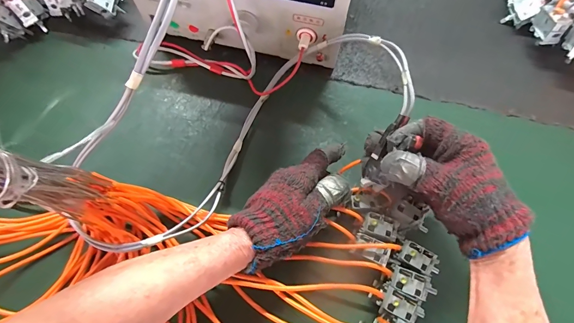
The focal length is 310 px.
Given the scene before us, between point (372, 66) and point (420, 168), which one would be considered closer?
point (420, 168)

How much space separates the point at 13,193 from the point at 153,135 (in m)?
0.253

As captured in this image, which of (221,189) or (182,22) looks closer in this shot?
(221,189)

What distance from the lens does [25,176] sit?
0.198 metres

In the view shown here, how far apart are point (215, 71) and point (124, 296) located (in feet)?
1.120

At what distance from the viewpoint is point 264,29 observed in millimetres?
443

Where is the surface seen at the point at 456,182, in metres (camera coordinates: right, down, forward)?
(0.154, 0.019, 0.286)

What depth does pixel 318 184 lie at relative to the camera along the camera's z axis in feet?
1.145

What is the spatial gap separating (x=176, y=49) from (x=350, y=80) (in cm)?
27.2

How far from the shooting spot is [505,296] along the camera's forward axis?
268 mm

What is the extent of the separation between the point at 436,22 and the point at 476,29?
69mm

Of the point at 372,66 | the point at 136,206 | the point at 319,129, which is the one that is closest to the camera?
the point at 136,206

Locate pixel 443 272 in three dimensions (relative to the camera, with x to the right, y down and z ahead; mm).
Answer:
(178, 126, 361)

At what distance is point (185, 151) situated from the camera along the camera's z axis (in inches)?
16.95

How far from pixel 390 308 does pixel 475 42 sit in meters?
0.456

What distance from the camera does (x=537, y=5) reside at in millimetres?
494

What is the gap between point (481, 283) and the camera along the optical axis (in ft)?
0.944

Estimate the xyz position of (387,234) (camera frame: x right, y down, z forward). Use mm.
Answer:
(112, 81, 351)

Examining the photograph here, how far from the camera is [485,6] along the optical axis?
0.540 meters

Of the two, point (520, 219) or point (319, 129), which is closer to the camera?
point (520, 219)

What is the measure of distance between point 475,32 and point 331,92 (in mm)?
281

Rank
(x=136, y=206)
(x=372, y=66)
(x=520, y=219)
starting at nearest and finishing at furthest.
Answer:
(x=520, y=219) < (x=136, y=206) < (x=372, y=66)

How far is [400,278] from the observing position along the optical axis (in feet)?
1.093
